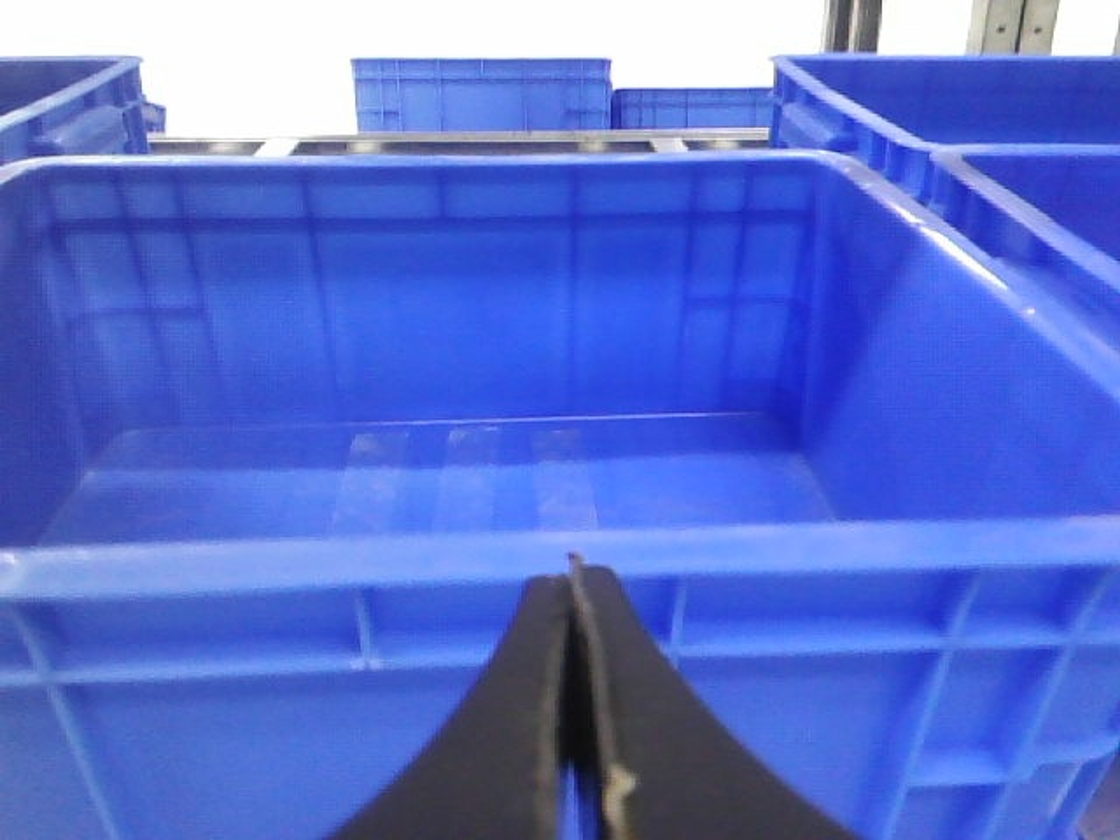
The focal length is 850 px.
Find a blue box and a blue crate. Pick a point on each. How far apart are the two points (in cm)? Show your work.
Blue box: pixel (63, 105), depth ~ 52.6 cm
Blue crate: pixel (406, 95), depth ~ 106.4 cm
Gap across the image ~ 22.6 cm
Depth gap = 106.4 - 52.6 = 53.8 cm
Distance = sqrt(gap across the image**2 + depth gap**2) = sqrt(22.6**2 + 53.8**2) = 58.4 cm
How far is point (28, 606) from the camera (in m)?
0.18
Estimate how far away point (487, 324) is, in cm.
45.7
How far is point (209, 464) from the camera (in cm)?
45.3
